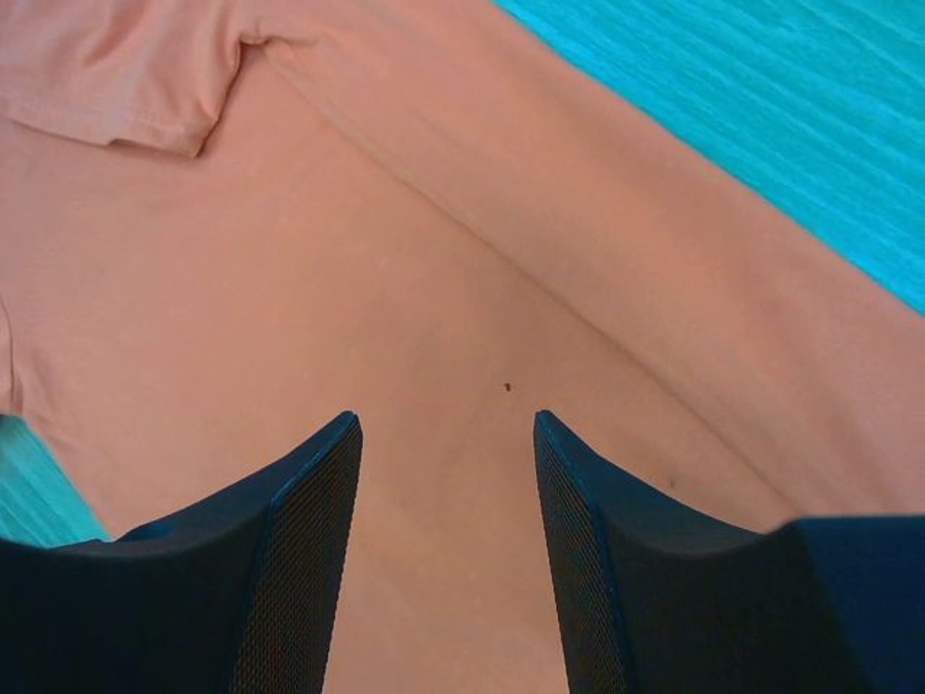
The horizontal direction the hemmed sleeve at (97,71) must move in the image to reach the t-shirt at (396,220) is right.
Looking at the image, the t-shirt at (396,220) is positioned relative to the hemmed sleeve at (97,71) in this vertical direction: down.
